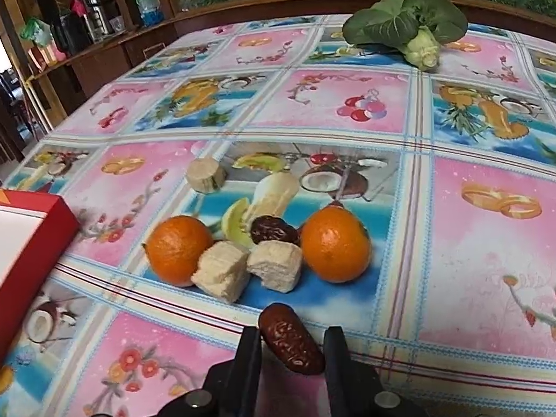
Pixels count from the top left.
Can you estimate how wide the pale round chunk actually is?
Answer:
Roughly 2.4 centimeters
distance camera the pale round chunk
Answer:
Roughly 19.6 centimeters
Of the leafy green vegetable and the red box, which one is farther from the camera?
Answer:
The leafy green vegetable
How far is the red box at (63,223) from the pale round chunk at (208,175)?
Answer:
Roughly 11.1 centimeters
